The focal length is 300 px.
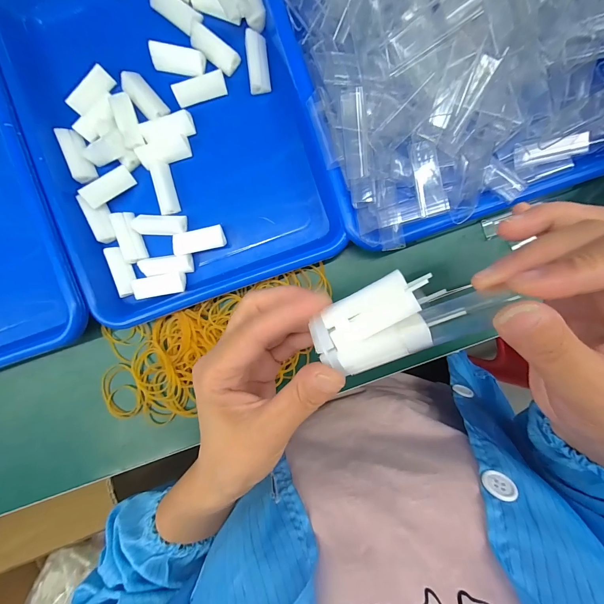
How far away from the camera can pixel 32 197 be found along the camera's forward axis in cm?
26.3

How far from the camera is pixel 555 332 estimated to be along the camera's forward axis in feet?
0.400

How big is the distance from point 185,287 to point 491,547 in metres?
0.282

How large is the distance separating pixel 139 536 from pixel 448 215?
0.351 metres

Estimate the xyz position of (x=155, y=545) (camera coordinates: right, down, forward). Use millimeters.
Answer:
(-114, 190, 237)

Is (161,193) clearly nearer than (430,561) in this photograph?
No

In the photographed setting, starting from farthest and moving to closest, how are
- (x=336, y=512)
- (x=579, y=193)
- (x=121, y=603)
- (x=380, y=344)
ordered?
(x=579, y=193), (x=121, y=603), (x=336, y=512), (x=380, y=344)

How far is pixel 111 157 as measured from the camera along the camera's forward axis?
280 mm

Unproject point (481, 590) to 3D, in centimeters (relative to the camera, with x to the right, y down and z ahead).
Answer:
(9.2, 14.8, 15.6)

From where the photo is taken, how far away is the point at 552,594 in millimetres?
148

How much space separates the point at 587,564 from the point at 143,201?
1.342ft

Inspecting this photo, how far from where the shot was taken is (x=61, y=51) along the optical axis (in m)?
0.299

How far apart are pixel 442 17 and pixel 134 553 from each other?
0.436 metres

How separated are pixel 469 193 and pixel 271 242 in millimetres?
166

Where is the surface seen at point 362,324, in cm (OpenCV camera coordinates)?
(3.0, 1.1, 15.2)

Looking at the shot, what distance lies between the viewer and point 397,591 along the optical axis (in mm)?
158

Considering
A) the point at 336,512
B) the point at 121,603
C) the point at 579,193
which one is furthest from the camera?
the point at 579,193

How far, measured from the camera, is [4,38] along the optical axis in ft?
0.893

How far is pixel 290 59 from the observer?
0.808 feet

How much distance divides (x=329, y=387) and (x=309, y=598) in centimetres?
11.1

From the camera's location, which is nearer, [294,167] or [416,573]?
[416,573]

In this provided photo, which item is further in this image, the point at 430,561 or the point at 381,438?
the point at 381,438

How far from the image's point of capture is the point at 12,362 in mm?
279
